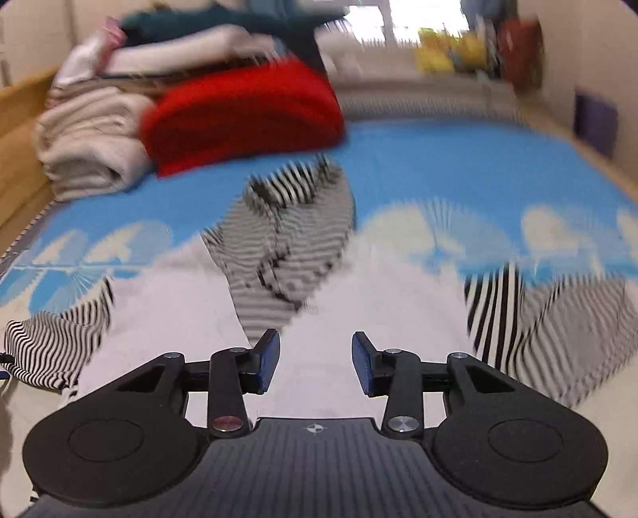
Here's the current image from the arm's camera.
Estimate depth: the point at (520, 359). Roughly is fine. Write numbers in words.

twenty-seven centimetres

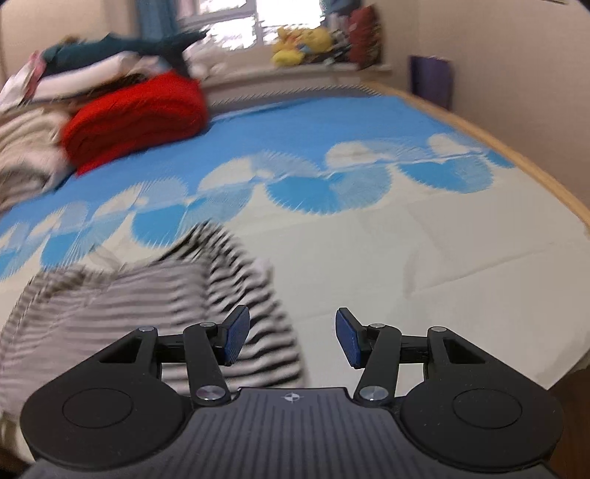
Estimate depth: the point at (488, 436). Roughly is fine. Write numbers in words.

three centimetres

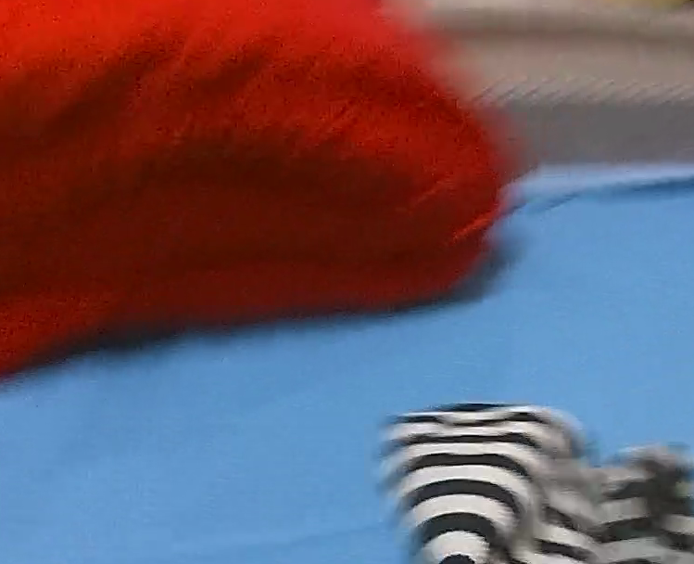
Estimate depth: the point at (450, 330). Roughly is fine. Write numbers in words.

forty-four centimetres

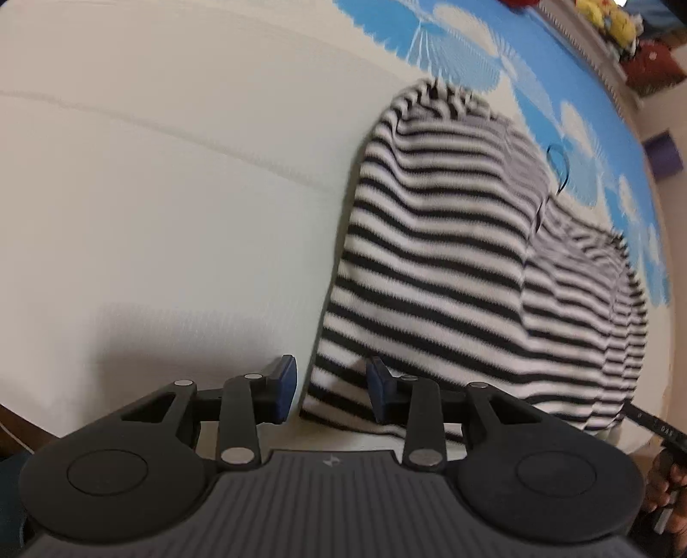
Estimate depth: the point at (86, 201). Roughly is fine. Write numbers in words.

thirteen centimetres

